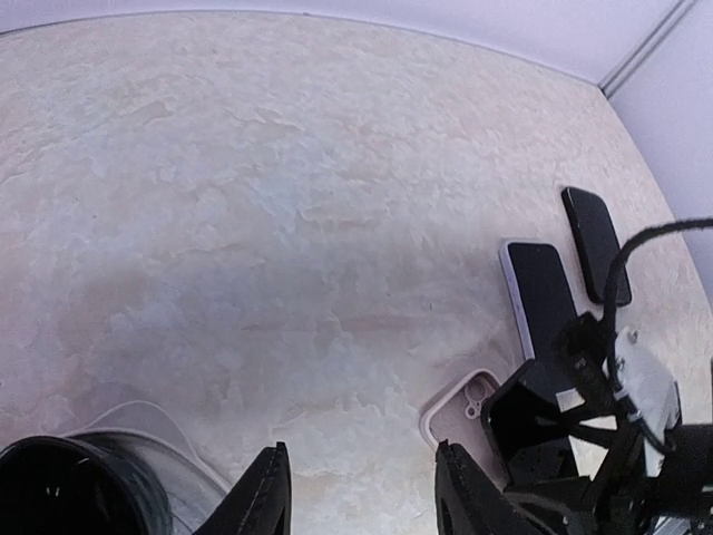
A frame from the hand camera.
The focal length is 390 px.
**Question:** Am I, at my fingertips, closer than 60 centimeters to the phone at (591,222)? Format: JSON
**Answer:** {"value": true}

